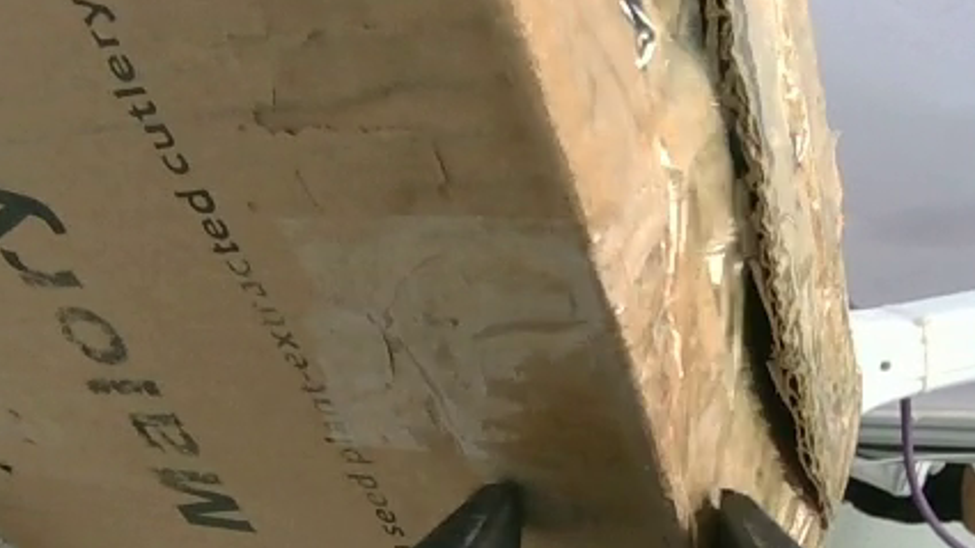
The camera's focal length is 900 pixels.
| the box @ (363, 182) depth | 0.11 meters |
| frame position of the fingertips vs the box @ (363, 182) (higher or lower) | Lower |
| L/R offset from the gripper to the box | Left by 0.03 meters |
